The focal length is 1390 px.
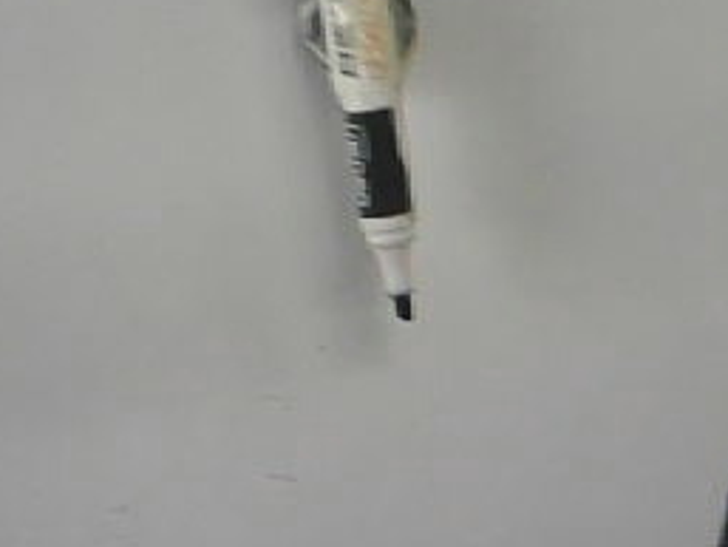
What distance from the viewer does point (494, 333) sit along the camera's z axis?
39.2 centimetres

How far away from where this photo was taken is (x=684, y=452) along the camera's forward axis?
40.3 cm

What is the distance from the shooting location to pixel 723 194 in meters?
0.386

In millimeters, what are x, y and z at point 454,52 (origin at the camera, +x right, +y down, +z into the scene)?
(24, -59, 373)

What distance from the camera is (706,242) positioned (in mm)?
389

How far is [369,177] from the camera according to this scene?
35.2 centimetres

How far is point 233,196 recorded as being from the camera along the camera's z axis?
379mm

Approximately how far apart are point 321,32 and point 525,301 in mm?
95

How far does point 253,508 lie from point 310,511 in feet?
0.054

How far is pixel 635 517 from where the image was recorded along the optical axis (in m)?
0.408

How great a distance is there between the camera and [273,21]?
14.52 inches

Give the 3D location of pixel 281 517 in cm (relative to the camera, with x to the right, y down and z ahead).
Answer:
(-2.4, 7.0, 40.2)

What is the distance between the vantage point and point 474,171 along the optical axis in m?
0.381

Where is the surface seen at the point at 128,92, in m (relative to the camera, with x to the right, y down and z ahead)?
(-0.063, -0.049, 0.371)

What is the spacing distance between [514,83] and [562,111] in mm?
15

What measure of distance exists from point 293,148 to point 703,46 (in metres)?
0.114
